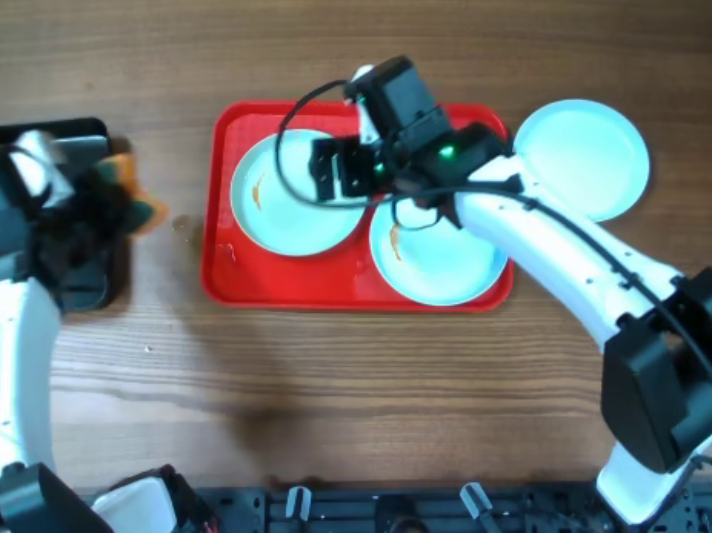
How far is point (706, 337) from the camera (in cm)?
49.2
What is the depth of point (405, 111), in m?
0.614
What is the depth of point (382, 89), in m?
0.618
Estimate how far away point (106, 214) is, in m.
0.709
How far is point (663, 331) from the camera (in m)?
0.489
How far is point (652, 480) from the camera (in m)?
0.566
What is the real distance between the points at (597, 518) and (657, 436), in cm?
28.4
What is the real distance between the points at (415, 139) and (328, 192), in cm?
15.7
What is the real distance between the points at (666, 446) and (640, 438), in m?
0.022
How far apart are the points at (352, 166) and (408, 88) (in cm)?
14.0
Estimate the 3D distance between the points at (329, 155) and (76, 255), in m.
0.271
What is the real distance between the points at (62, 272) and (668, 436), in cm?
49.0
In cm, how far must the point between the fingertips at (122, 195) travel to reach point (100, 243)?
10.3
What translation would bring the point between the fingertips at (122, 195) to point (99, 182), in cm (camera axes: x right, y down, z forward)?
1.3, -0.5, -10.2
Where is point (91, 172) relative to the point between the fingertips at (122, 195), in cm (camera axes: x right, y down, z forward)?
0.5, -1.4, -10.2
